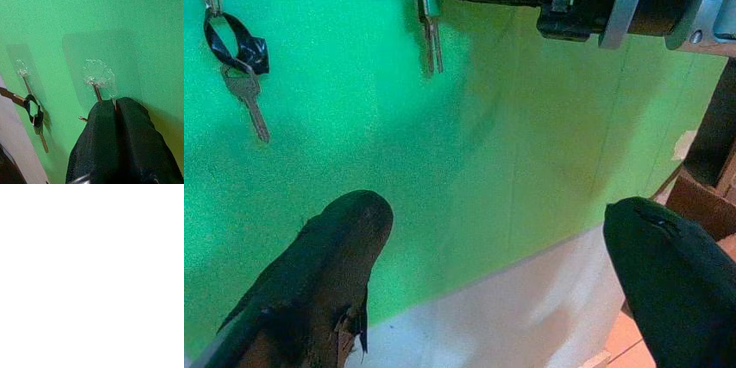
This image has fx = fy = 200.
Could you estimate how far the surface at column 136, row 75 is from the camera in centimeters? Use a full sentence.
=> The z-distance from the camera to the surface at column 136, row 75 is 8.9 centimetres.
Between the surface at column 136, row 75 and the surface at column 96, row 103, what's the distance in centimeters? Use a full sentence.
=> Measured point to point, the surface at column 136, row 75 and the surface at column 96, row 103 are 2.7 centimetres apart.
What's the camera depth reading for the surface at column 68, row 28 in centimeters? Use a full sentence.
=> The z-distance from the camera to the surface at column 68, row 28 is 11.1 centimetres.
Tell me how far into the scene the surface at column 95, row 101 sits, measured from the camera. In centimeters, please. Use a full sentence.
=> The z-distance from the camera to the surface at column 95, row 101 is 12.3 centimetres.
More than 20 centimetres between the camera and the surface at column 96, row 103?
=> no
